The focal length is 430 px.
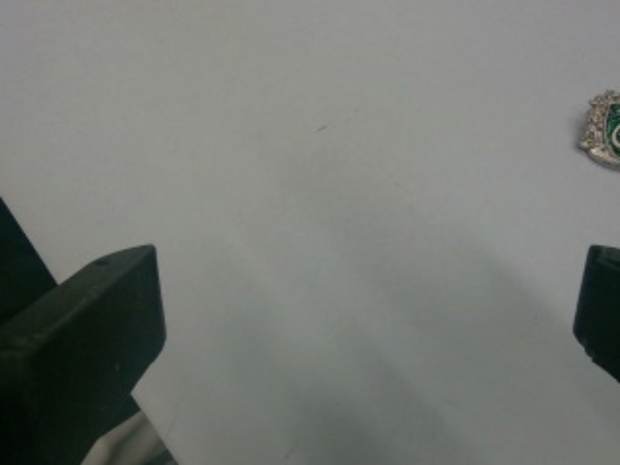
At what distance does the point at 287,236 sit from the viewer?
16.5cm

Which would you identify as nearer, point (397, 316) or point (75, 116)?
point (397, 316)

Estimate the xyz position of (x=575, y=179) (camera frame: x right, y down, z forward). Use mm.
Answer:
(113, -23, 175)

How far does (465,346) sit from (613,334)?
6.7cm

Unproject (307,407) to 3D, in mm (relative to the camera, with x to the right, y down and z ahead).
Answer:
(-1, 56, 136)

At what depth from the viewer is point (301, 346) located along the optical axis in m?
0.146

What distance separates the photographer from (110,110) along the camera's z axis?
19.7 cm

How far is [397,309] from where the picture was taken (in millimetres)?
151

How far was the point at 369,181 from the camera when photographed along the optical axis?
6.94 inches

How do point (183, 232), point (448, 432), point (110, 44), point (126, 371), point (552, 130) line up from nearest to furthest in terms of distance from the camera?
point (126, 371), point (448, 432), point (183, 232), point (552, 130), point (110, 44)

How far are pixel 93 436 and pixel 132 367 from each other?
0.014m

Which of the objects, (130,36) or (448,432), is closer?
(448,432)

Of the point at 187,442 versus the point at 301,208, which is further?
the point at 301,208

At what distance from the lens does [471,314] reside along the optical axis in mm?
149

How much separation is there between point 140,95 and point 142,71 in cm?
1.6

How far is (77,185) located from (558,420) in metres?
0.197

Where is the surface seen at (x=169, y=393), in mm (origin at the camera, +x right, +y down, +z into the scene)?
(-45, 52, 139)

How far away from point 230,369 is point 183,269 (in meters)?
0.041

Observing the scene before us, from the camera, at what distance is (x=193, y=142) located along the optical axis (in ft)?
0.613

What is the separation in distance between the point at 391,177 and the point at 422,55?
7.7 cm

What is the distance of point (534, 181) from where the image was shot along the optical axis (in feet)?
0.574

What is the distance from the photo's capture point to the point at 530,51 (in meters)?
0.211

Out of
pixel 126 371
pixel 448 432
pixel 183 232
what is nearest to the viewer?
pixel 126 371
